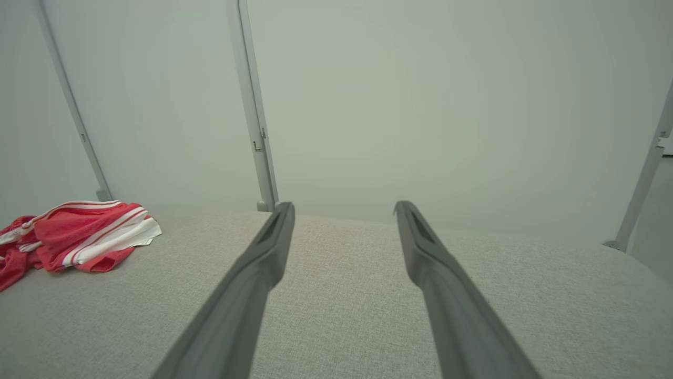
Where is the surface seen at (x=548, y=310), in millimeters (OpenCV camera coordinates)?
(210, 122, 252)

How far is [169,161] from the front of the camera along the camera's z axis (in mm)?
949

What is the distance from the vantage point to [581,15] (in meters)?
0.438

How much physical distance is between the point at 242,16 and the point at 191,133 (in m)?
0.412

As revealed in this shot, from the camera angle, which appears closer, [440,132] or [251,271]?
[251,271]

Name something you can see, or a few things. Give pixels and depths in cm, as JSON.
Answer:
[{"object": "garment", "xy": [79, 233], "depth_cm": 38.3}]

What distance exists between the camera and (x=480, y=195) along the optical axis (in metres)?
0.618

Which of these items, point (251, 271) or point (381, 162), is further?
point (381, 162)

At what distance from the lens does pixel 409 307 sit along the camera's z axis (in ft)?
0.879

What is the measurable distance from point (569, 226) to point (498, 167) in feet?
0.672

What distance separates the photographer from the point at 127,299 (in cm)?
31.0

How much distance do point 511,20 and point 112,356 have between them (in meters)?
0.770

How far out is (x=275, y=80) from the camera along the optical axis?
2.307 ft

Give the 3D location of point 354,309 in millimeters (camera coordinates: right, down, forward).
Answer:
(17, 126, 270)

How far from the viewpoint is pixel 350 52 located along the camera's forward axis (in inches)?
23.99

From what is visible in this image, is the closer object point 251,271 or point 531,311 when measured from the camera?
point 251,271

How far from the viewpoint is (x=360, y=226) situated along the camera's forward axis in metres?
0.448

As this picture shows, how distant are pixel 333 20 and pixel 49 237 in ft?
2.170
